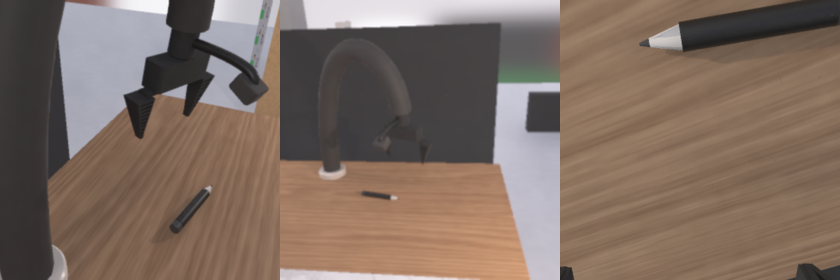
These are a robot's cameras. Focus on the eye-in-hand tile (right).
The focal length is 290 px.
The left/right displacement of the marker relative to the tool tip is 3.9 cm to the right.
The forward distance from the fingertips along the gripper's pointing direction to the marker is 6.3 cm.
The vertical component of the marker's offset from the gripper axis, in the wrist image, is 11.3 cm up.
